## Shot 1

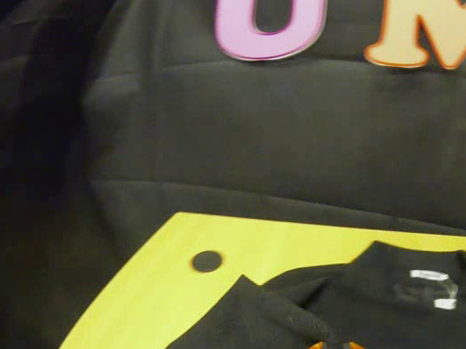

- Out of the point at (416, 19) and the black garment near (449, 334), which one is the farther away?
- The point at (416, 19).
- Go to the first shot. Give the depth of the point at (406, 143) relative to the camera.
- About 46.2 centimetres.
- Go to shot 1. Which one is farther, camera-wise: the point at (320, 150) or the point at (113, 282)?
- The point at (320, 150).
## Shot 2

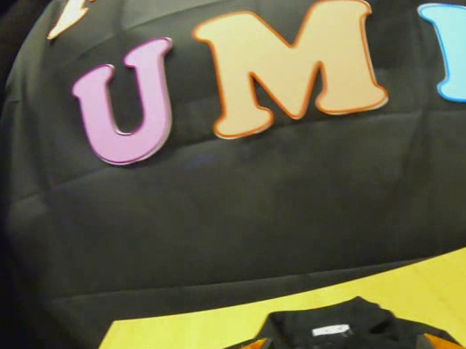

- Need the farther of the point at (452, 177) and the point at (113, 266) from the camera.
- The point at (113, 266).
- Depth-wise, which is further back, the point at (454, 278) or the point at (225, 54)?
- The point at (225, 54).
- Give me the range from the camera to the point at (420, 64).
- About 43.7 centimetres.
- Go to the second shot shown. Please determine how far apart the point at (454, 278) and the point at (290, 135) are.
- About 42.7 centimetres.
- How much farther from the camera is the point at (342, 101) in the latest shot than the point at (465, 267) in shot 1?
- 23.0 centimetres.
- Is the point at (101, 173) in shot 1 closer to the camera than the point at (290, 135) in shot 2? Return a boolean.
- False
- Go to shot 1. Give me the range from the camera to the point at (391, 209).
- About 51.0 centimetres.
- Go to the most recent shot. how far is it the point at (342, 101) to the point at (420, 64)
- About 18.9 centimetres.
